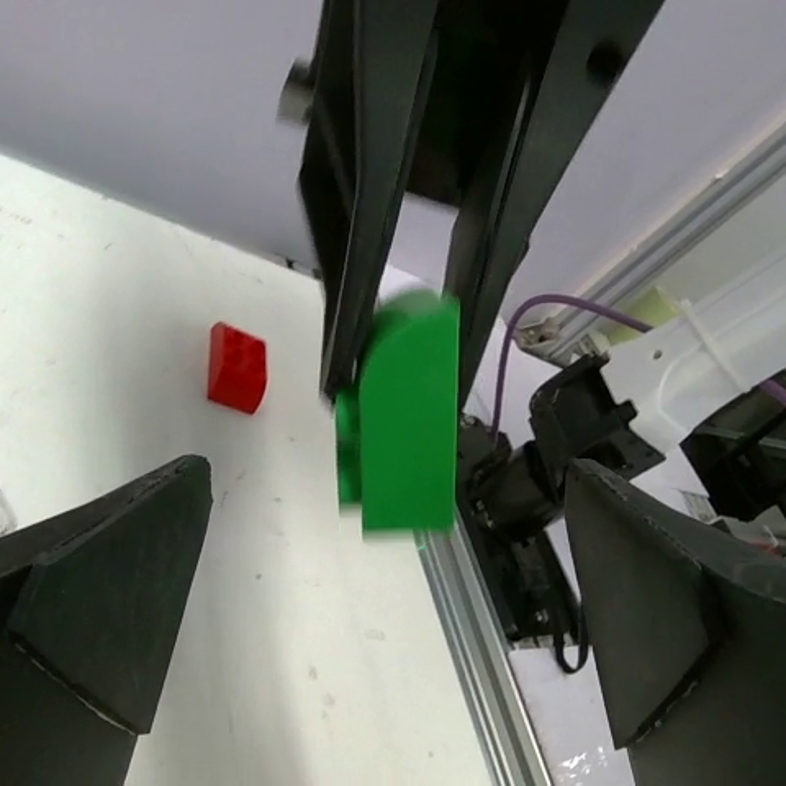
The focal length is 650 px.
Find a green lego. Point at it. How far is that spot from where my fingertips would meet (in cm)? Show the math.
Where the fingertips would meet: pixel (383, 471), depth ≈ 14.9 cm
Green lego: pixel (398, 421), depth ≈ 13.1 cm
Forward = object depth - fingertip depth = 13.1 - 14.9 = -1.8 cm
Right of the fingertips ≈ 0.4 cm
Down from the fingertips ≈ -1.2 cm
Straight-line distance = √(forward² + right² + down²) = √((-1.8)² + 0.4² + (-1.2)²) = 2.2 cm
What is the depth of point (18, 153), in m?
0.44
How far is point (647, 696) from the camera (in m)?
0.10
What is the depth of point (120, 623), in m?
0.10
